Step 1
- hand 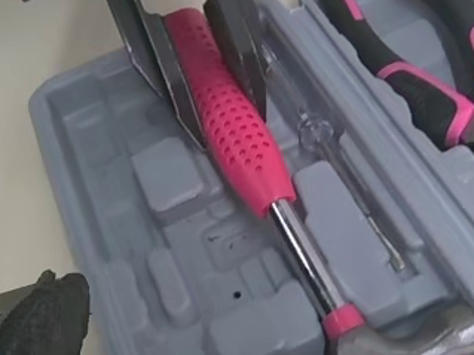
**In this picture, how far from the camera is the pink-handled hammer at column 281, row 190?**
20.4 centimetres

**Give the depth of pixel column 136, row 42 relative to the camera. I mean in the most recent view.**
22.1 centimetres

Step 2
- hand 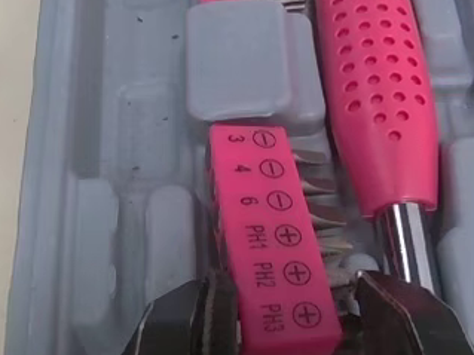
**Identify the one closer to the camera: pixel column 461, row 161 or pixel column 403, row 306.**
pixel column 403, row 306

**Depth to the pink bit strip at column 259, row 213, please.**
10.7 centimetres

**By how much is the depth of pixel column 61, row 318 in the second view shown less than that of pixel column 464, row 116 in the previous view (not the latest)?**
10.7 centimetres

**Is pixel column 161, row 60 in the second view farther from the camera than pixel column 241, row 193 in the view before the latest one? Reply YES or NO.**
NO

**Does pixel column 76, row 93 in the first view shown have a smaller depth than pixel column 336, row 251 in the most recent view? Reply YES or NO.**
NO

